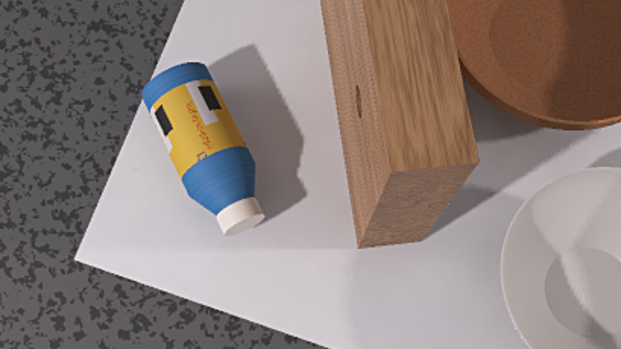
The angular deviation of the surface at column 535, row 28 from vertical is 90°.
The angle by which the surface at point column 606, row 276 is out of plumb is 90°.
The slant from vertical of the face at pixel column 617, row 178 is 25°.
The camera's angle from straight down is 18°.
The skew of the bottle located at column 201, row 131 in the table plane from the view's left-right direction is 63°.
